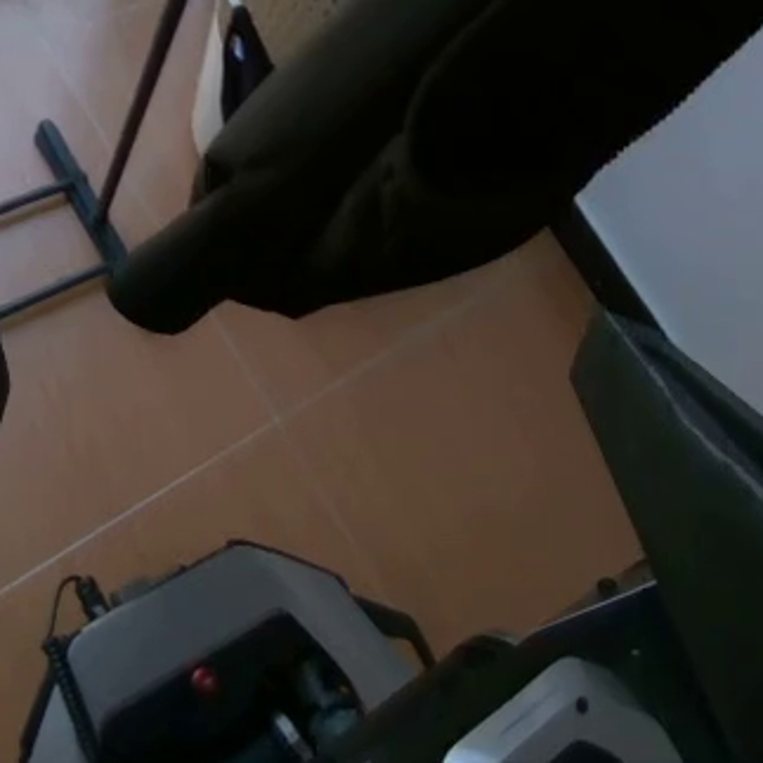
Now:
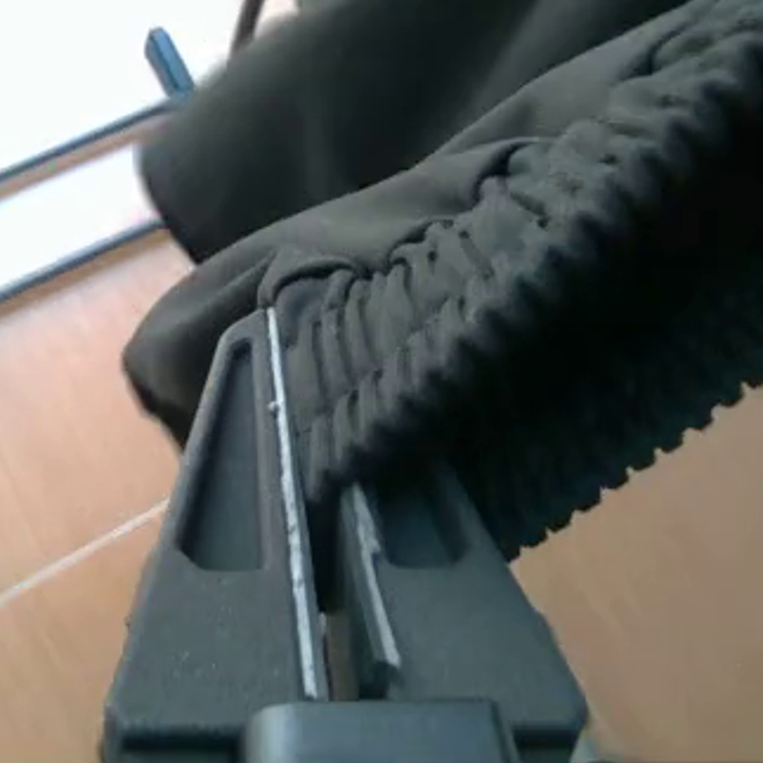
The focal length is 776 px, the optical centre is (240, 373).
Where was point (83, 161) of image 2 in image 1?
out of view
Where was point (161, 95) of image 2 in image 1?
[53, 180]
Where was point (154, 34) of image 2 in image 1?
[44, 124]
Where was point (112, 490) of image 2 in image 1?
[11, 541]
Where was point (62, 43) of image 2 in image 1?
out of view
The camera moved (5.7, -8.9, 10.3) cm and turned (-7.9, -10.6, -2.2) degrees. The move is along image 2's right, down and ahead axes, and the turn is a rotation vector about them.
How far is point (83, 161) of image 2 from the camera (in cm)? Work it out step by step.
Same point in image 1: out of view, so can't triangulate
Depth by eye ≈ 117.5 cm
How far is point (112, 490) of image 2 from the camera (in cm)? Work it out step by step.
Same point in image 1: (11, 541)
Lens distortion: small
With the camera's turn undone = (11, 541) rotated by (7.9, 10.6, 2.2) degrees = (160, 422)
Parallax in y = 422 − 490 = -68 px
Pixels from centre = 422 − 373 = 49 px
Depth = (focal length × move down − pixels from centre × move ahead) ÷ parallax = (776 × (-8.9) − 49 × 10.3) ÷ (-68) = (-6906.4 − 504.7) ÷ (-68) = -7411.1 ÷ (-68) = 109.0 cm
